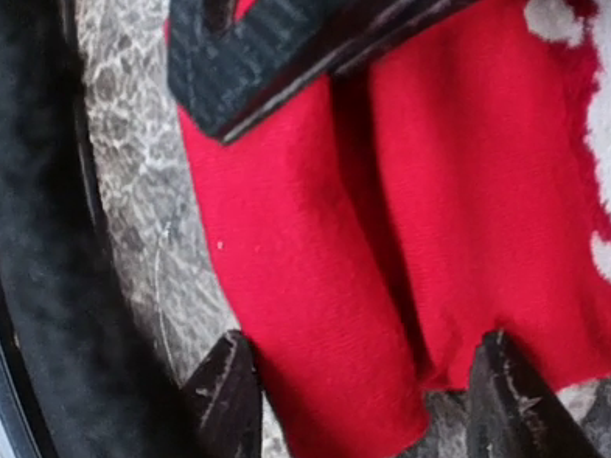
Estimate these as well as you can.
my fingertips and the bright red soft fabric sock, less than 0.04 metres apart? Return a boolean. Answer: false
